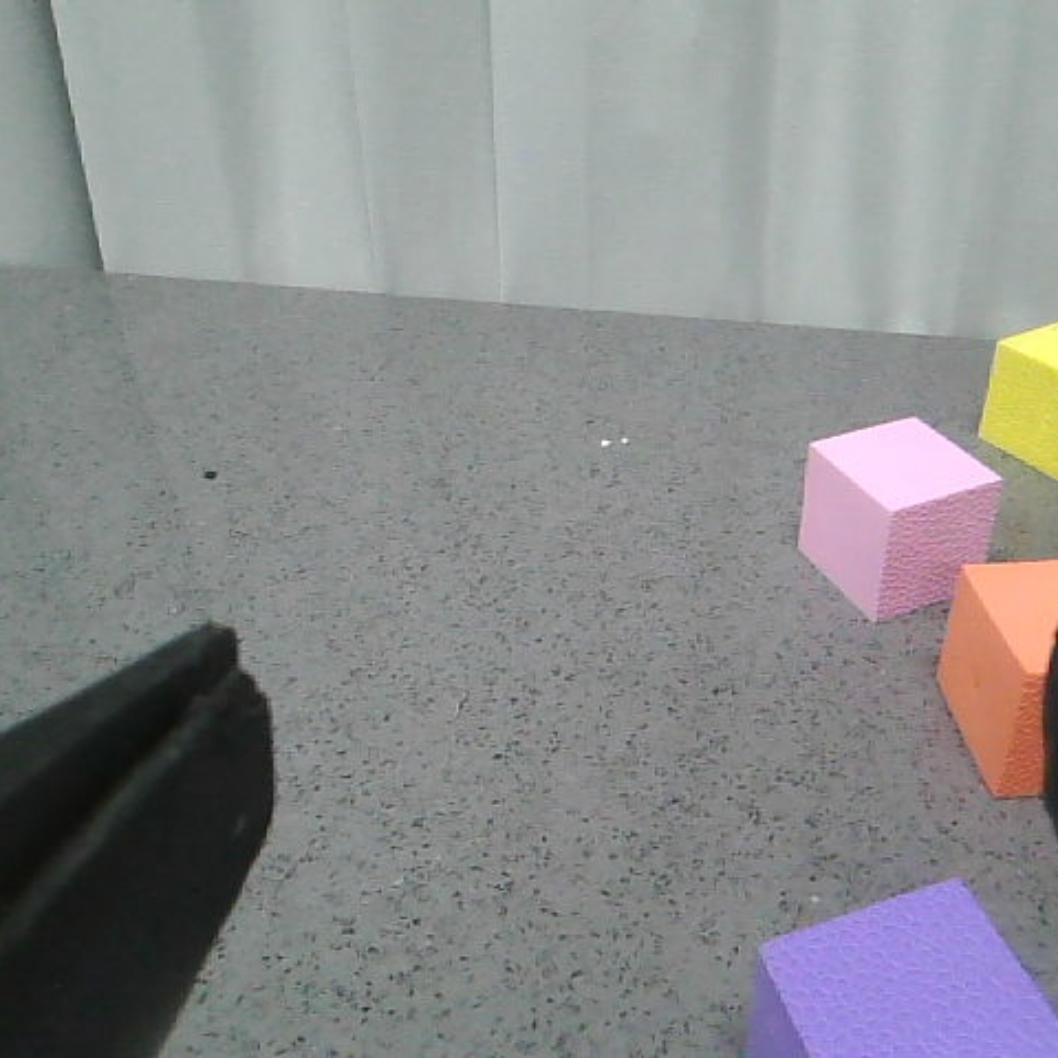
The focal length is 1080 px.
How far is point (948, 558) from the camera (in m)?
0.472
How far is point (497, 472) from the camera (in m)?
0.567
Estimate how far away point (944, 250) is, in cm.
71.1
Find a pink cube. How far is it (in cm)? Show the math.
Position in the image: (898, 501)
Edge pixels: (828, 576), (953, 443)
Size in pixels = √((953 − 828)² + (576 − 443)²) = 183 px
Actual size ≈ 8.2 cm
Depth = focal length × actual size / size in pixels = 1080 × 8.2 / 183 = 48.4 cm
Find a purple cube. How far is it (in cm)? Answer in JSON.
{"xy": [913, 975], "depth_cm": 26.4}
